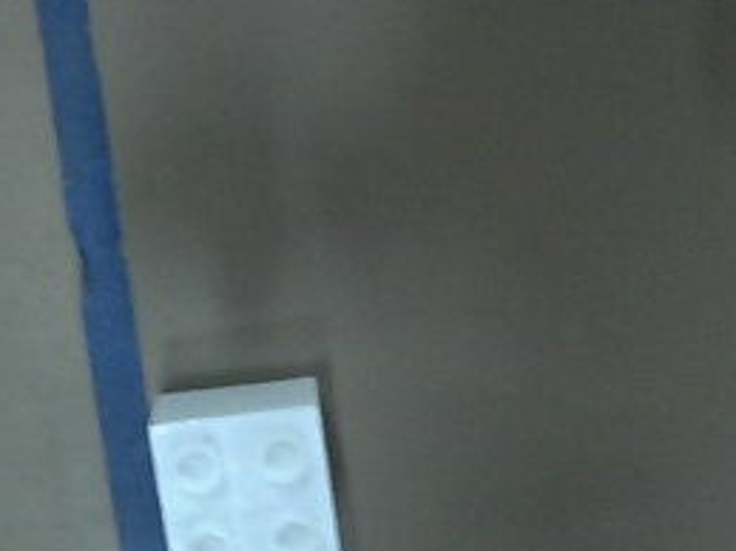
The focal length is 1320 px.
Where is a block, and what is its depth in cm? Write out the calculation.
Location: (251, 484)
Edge pixels: (158, 492), (330, 469)
Size in the image = sqrt((330 - 158)^2 + (492 - 469)^2) = 174 px
Actual size: about 3.2 cm
Depth = focal length * actual size / size in the image = 1320 * 3.2 / 174 = 24.3 cm
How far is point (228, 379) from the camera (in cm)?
26.1
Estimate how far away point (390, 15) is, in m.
0.247
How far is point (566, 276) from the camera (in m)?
0.257
